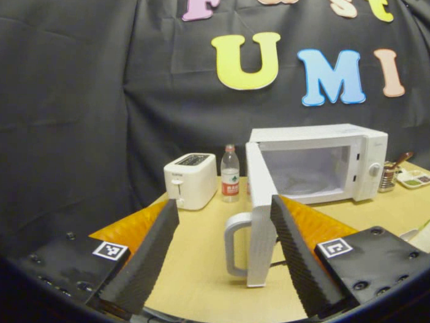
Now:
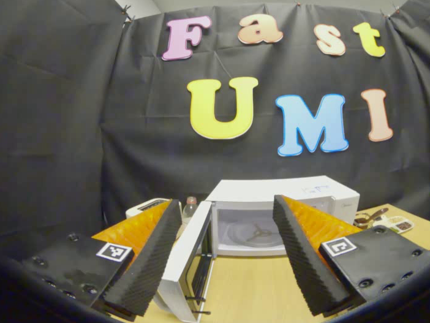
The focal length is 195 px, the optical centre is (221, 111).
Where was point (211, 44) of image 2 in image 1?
[231, 5]
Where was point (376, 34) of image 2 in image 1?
[384, 2]
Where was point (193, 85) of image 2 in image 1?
[218, 41]
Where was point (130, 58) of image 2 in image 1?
[149, 21]
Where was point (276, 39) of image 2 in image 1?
[293, 0]
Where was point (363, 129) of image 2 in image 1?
[378, 84]
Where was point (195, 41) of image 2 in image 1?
[214, 2]
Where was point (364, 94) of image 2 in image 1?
[376, 52]
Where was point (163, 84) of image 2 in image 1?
[186, 42]
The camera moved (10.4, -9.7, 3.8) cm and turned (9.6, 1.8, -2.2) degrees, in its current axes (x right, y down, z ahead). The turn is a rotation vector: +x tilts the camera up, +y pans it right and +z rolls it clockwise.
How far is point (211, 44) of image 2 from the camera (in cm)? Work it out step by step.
Match in image 1: (231, 5)
Lens distortion: too large to triangulate
Depth by eye ≈ 105.1 cm
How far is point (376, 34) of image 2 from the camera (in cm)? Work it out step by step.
Match in image 1: (384, 2)
Lens distortion: too large to triangulate
Depth by eye ≈ 94.9 cm
